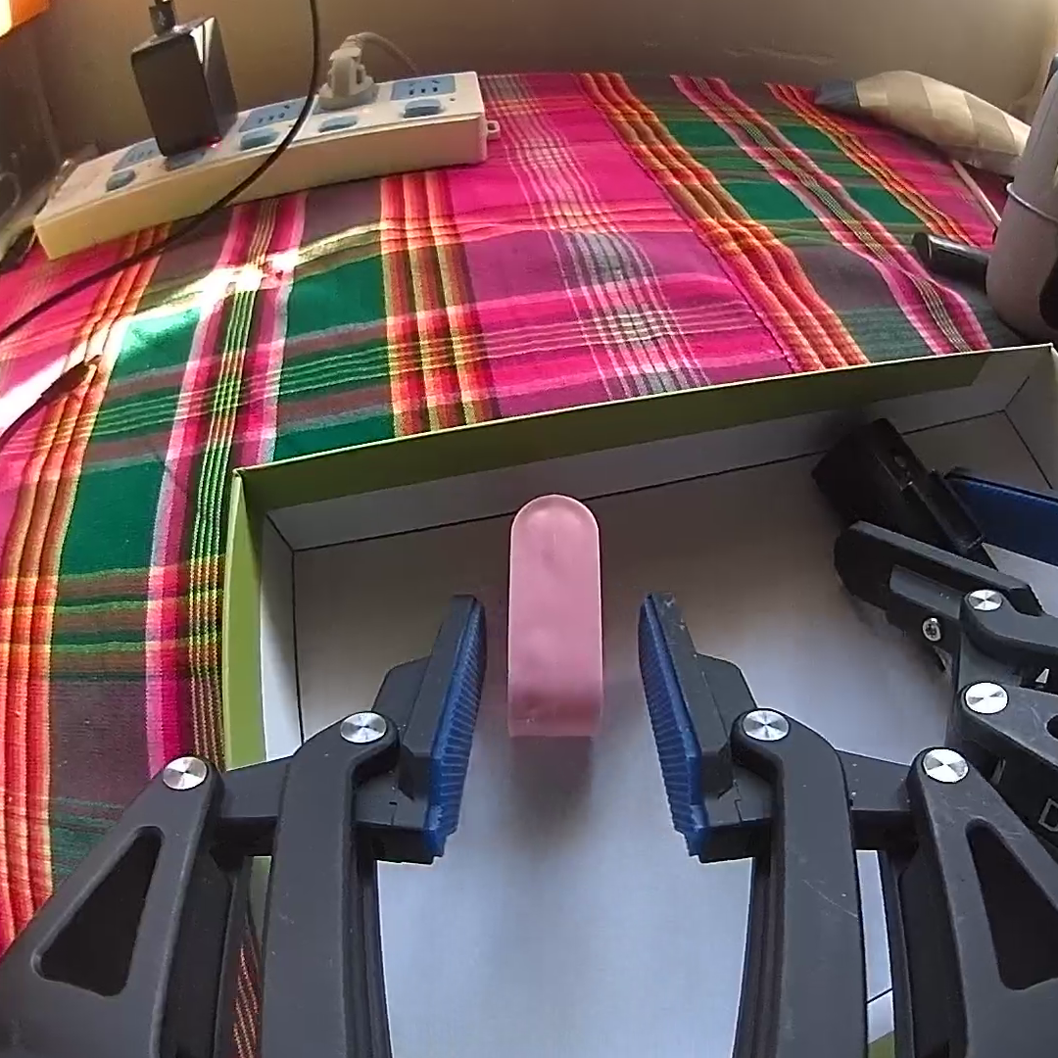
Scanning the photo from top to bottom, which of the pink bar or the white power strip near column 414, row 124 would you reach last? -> the pink bar
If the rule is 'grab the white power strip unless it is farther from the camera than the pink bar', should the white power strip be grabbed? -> no
